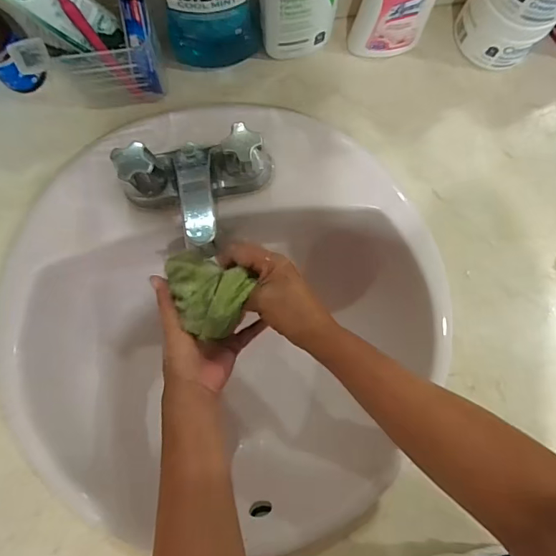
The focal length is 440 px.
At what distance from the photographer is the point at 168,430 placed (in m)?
0.407

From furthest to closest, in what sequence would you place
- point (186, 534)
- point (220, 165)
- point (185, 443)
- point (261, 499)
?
point (261, 499) > point (220, 165) > point (185, 443) > point (186, 534)

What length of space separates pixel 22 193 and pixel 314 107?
333 mm

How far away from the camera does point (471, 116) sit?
0.503m

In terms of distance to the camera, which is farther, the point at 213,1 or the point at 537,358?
the point at 537,358

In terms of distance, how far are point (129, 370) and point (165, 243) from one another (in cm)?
16.7

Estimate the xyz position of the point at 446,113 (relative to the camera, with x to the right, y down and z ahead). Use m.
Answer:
(0.194, -0.189, 0.503)

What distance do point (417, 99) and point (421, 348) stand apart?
28.1 cm

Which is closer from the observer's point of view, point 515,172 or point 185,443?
point 185,443

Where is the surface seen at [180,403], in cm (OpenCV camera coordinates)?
(-9.1, 11.7, 41.6)

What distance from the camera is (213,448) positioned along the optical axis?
1.313ft

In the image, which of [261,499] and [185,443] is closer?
[185,443]

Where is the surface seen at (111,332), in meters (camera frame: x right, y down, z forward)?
(-0.207, 0.068, 0.554)

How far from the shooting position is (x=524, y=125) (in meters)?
0.507

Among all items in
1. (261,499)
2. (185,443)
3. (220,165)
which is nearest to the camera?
(185,443)

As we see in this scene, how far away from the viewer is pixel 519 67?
51.3 centimetres

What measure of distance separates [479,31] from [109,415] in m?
0.595

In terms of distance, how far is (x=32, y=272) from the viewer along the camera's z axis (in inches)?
17.77

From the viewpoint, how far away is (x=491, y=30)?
18.36 inches

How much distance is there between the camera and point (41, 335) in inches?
18.33

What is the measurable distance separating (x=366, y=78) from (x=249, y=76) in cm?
13.5

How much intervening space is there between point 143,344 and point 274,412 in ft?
0.621

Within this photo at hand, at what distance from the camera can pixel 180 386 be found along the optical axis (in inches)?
16.83
